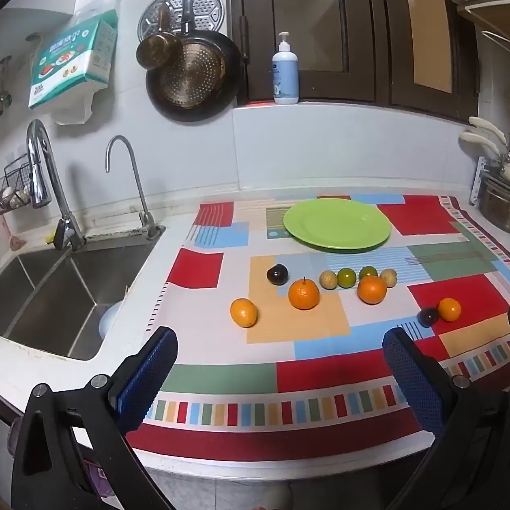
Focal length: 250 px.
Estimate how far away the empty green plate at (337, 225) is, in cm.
50.2
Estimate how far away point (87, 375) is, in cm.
22.4
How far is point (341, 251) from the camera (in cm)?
43.1
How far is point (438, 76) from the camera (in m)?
0.476
